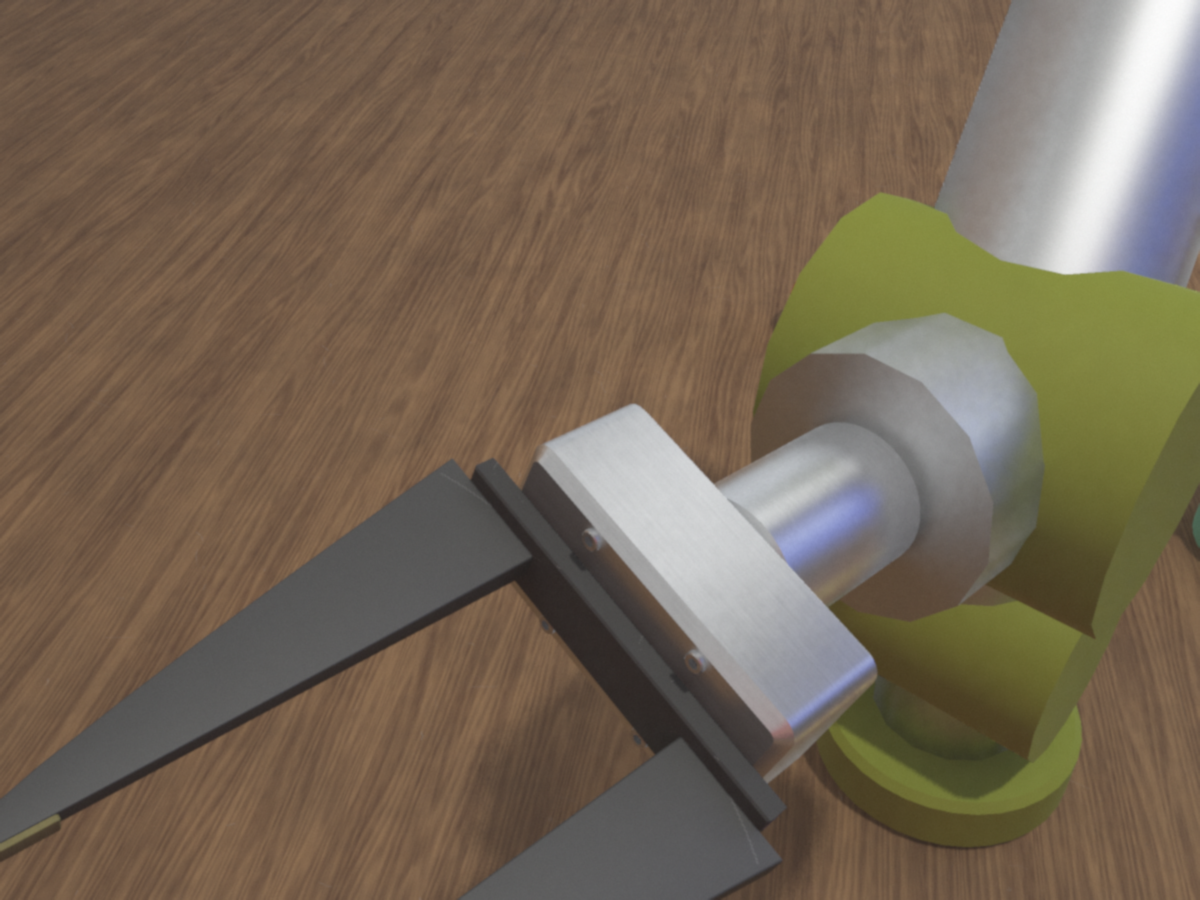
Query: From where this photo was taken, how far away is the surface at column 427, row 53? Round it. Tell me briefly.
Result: Somewhere near 57 inches.
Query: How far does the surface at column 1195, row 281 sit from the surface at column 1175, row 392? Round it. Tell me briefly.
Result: Approximately 31 inches.
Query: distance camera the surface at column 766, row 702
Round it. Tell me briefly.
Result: 9 inches, roughly.
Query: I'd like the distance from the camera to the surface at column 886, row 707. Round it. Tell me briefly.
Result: The camera is 23 inches from the surface at column 886, row 707.
